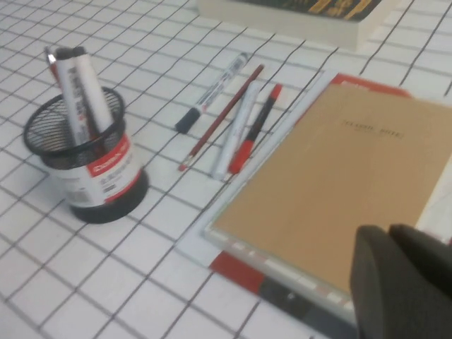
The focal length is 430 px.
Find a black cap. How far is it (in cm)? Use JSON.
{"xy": [187, 121], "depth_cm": 49.3}
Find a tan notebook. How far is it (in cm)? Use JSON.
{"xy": [363, 159], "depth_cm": 38.1}
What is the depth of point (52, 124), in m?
0.404
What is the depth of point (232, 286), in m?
0.346
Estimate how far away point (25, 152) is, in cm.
51.9
